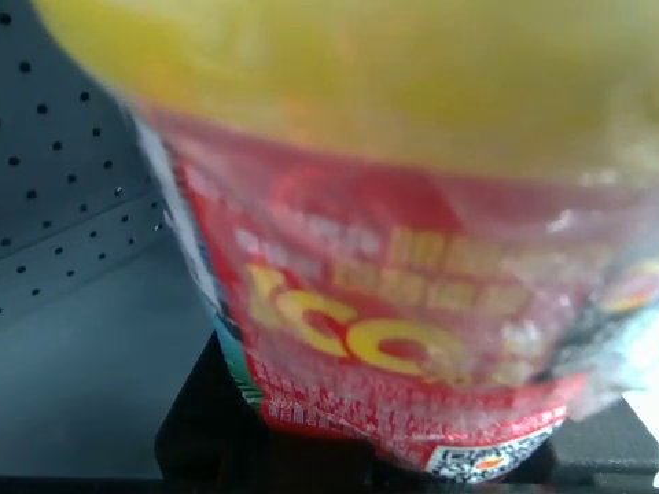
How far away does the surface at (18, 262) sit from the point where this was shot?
31.3 cm
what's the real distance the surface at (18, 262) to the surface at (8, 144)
8.3 cm
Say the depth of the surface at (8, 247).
30.5 cm
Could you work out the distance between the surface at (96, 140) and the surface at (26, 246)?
8.7 cm
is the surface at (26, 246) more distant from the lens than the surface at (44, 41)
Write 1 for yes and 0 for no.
1
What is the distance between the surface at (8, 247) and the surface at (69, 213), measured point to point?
4.3 cm
